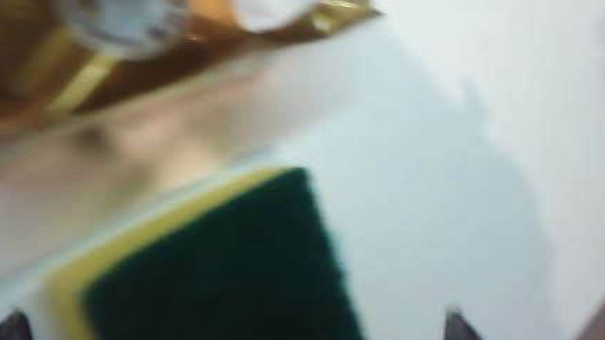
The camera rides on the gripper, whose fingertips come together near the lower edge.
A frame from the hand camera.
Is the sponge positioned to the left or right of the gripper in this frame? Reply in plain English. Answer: To bring the tool in line with the sponge, nudge it left.
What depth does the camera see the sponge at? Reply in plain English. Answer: The sponge appears at a camera distance of 15.1 cm.
